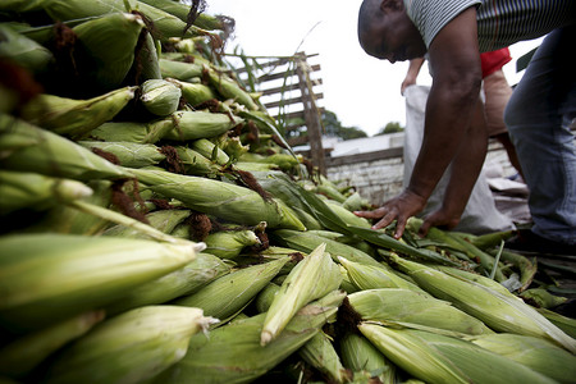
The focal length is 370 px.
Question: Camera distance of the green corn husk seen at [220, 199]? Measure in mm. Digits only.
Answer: 526

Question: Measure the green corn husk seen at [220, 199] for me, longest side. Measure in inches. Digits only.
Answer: 10.2

